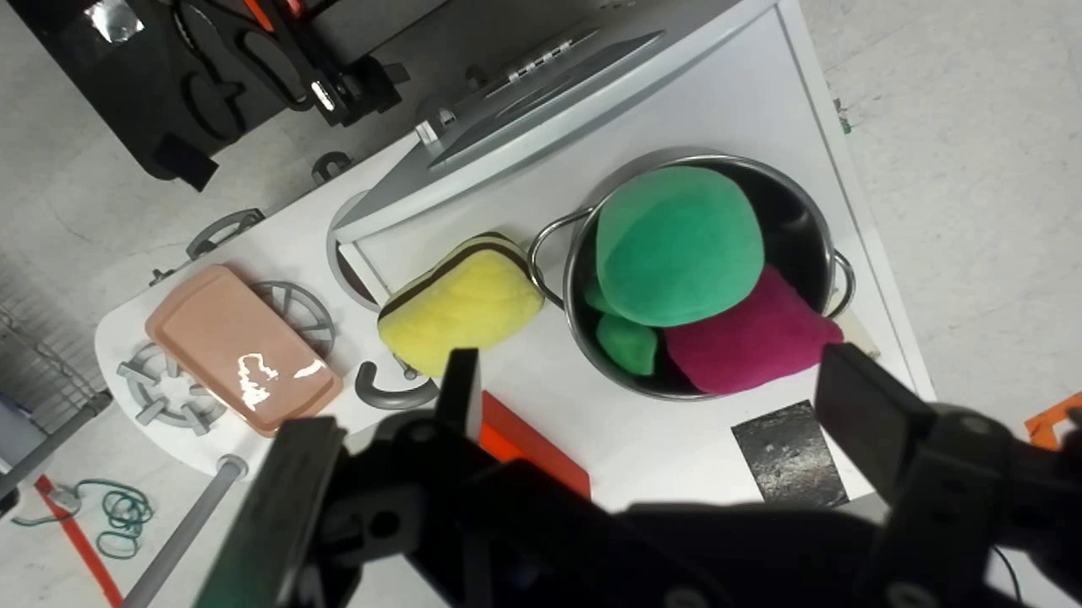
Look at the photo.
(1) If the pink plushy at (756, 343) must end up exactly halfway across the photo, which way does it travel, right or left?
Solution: Left
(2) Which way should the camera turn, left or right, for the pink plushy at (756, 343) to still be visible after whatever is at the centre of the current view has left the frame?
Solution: Right
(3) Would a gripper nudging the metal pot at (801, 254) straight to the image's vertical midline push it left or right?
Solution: Left
